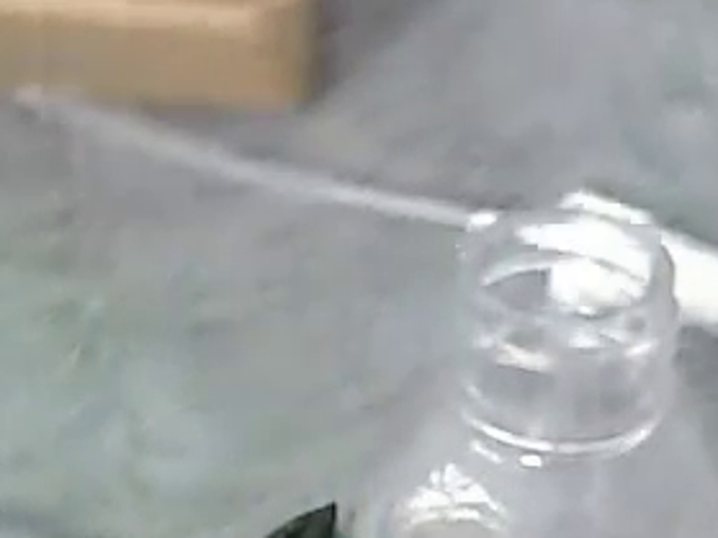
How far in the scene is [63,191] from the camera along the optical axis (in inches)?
10.43

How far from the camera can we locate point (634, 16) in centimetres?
25.9

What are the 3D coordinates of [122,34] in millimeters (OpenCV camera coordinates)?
(-41, -41, 223)

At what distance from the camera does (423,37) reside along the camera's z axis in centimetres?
26.3

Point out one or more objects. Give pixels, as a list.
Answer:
- bottle [554, 369]

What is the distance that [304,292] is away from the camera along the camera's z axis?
0.257 meters

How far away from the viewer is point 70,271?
262 millimetres

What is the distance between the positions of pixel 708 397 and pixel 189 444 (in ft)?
0.369

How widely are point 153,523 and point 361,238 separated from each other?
75 millimetres

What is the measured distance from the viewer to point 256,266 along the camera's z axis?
0.259m

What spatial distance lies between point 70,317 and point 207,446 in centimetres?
4.0

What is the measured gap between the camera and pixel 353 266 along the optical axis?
257 millimetres

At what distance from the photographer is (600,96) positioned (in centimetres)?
25.7

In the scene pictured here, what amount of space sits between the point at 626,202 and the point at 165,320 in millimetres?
103

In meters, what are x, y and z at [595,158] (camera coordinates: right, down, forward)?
(0.052, -0.025, 0.256)
